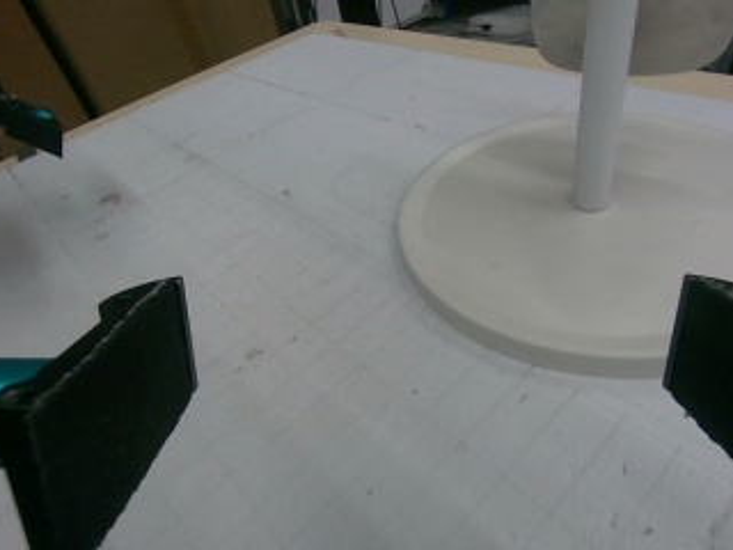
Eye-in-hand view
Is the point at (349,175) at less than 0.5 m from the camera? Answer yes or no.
Yes

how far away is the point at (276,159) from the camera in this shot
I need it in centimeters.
39 cm

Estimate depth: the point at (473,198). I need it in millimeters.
286 mm

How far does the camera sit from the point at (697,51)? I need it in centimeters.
23 cm

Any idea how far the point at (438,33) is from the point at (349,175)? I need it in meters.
2.56 m

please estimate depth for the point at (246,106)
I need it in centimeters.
49 cm

